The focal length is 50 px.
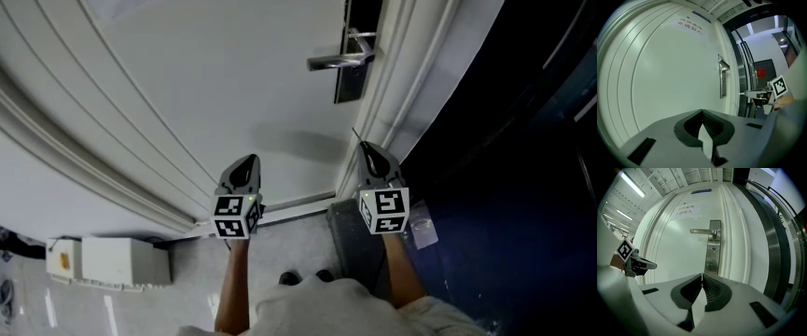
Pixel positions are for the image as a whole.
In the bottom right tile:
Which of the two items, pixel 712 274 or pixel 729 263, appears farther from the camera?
pixel 712 274

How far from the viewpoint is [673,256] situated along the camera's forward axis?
1.004 feet

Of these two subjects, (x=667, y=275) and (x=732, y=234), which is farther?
(x=667, y=275)

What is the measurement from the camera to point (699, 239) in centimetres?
29.2

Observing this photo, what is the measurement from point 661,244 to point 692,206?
454 millimetres

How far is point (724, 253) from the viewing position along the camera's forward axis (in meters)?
0.24

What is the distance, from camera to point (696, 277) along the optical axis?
0.09 m

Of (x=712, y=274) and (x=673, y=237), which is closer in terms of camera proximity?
(x=712, y=274)

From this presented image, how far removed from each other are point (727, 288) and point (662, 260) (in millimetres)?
434

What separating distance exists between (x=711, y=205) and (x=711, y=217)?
16.2 cm

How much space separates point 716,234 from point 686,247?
194 millimetres

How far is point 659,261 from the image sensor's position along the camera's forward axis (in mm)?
324

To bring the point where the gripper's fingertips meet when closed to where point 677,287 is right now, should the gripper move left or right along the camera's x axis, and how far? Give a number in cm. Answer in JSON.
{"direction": "left", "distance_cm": 2.8}

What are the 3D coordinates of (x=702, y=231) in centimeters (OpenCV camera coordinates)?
(-0.1, -9.1, 22.2)

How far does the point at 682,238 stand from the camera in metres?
0.32

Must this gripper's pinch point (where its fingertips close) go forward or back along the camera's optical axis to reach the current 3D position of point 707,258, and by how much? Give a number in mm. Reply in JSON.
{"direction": "forward", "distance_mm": 148}

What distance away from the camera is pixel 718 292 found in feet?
0.19

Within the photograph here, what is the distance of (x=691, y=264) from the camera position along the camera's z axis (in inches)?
10.68

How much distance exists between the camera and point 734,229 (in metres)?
0.22

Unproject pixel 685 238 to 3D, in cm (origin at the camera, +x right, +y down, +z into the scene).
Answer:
(-11.6, -7.7, 31.4)

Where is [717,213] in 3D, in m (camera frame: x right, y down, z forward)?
(0.110, -0.273, 0.309)

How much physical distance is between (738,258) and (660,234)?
25.28 inches

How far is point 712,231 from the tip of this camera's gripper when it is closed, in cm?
18.2

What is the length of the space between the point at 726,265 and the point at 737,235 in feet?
0.52

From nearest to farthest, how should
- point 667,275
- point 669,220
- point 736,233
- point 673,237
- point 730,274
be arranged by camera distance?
point 730,274
point 736,233
point 667,275
point 673,237
point 669,220

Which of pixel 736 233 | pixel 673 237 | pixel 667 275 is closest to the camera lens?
pixel 736 233

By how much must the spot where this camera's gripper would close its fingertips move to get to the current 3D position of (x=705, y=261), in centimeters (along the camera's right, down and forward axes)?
(2.2, 0.7, 15.2)
